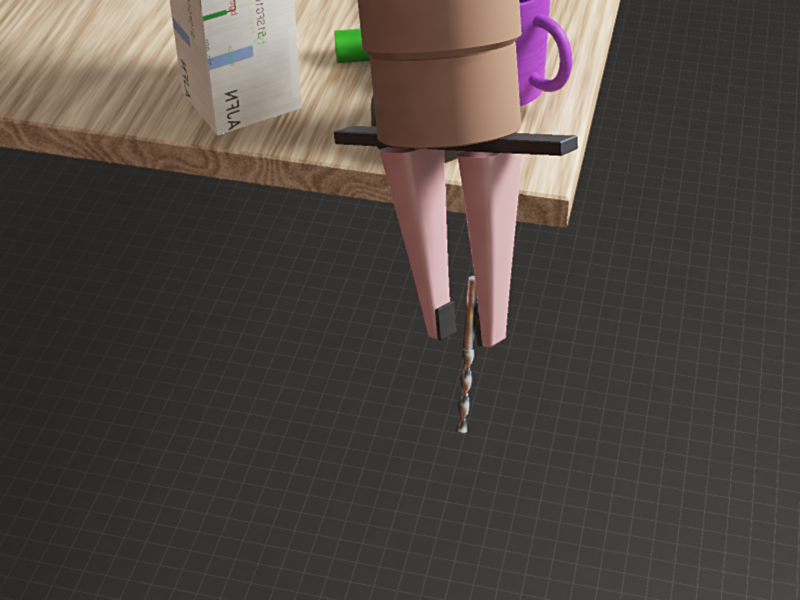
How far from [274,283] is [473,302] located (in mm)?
1487

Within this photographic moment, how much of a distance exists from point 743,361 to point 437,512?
0.513m

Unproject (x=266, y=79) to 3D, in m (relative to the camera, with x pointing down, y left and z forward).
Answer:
(-0.169, 0.102, 1.054)

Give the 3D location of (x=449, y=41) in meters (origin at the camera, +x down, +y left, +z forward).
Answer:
(-0.102, -0.020, 0.545)

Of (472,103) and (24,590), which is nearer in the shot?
(472,103)

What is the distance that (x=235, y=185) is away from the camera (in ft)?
7.386

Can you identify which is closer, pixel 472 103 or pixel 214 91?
pixel 472 103

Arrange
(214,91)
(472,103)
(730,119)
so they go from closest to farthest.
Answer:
(472,103) → (214,91) → (730,119)

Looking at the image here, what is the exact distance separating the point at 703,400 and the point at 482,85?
1.410 metres

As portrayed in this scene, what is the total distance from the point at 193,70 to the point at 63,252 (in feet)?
3.739

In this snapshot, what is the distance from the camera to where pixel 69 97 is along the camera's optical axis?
3.619ft

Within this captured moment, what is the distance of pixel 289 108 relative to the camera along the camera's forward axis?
3.551 ft

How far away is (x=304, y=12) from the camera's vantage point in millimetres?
1194

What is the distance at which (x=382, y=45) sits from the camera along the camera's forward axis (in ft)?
1.822

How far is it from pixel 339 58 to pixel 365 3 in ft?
1.873

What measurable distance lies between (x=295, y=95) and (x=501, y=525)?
0.826m

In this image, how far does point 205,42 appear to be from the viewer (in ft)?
3.300

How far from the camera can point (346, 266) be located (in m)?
2.103

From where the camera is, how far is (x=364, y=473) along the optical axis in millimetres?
1805

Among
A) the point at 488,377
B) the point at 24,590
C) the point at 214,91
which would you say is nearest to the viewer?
the point at 214,91

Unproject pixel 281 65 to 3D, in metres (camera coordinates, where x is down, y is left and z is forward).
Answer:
(-0.180, 0.091, 1.053)

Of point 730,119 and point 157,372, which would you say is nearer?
point 157,372

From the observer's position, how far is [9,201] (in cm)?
222.6
